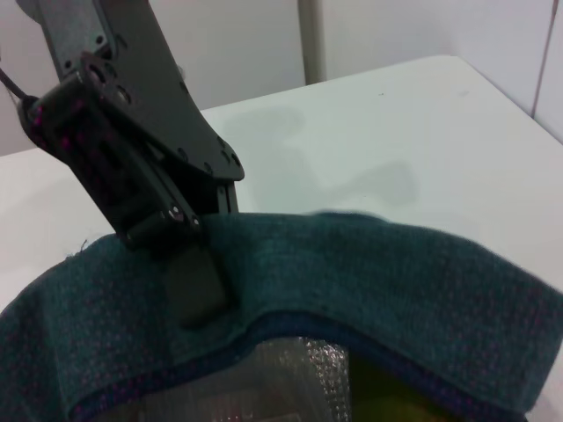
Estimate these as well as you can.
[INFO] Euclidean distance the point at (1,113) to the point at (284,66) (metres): 0.674
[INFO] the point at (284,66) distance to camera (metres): 1.289
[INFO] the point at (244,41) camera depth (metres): 1.239
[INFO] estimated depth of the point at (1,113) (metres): 1.257
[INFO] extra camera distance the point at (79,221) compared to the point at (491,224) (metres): 0.069
